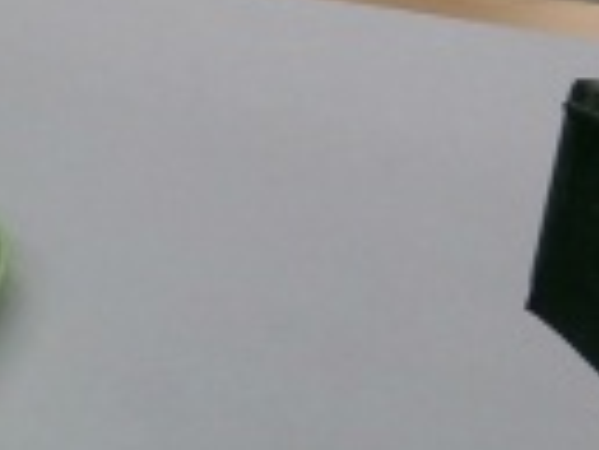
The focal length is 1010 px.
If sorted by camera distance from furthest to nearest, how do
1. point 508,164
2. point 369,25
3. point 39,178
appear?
1. point 369,25
2. point 508,164
3. point 39,178

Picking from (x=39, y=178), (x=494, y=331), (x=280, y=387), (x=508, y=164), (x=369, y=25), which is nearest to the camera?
(x=280, y=387)

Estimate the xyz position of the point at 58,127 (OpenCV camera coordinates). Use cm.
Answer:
(-8.6, -3.5, 35.2)

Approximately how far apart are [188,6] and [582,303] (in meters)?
0.373

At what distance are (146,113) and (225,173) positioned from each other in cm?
4.9

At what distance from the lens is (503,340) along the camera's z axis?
0.923ft

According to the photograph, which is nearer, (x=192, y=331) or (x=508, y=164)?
(x=192, y=331)

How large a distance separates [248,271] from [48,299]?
0.191 ft

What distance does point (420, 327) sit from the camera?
0.927 ft

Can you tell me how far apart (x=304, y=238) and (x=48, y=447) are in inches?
4.35

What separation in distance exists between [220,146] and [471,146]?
0.086 metres

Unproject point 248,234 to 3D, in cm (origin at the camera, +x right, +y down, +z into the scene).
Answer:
(-1.7, 0.3, 31.0)

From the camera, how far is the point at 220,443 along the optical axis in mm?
238

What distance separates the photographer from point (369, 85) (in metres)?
0.401

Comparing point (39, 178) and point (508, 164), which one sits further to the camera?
point (508, 164)

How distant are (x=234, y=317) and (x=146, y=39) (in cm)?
18.5

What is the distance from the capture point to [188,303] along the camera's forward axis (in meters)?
0.279

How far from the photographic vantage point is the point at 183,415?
24.4 centimetres

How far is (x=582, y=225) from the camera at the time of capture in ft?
0.341

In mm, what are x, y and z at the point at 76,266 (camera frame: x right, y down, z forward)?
(-65, 12, 287)

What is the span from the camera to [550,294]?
0.363ft

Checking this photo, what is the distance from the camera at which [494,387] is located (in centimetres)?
26.6

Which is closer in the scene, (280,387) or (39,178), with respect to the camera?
(280,387)
